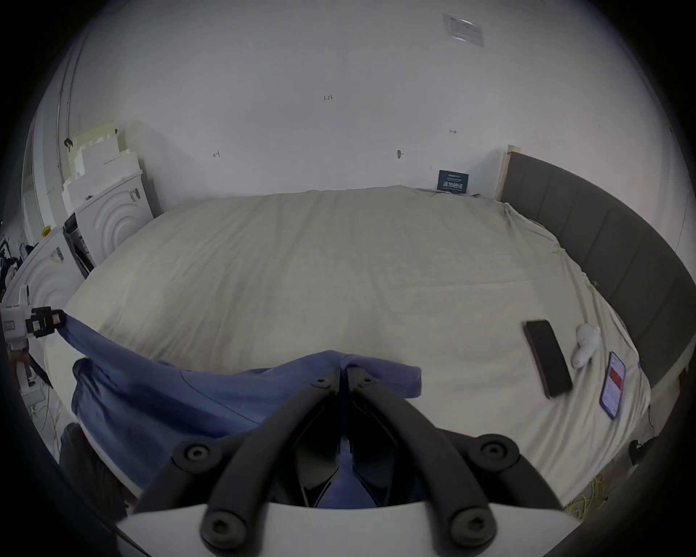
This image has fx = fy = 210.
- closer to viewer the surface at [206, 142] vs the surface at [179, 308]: the surface at [179, 308]
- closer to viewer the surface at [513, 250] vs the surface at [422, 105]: the surface at [513, 250]
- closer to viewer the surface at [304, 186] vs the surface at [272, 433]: the surface at [272, 433]
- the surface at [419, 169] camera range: 92.6 centimeters
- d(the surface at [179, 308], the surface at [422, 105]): 119.6 centimeters
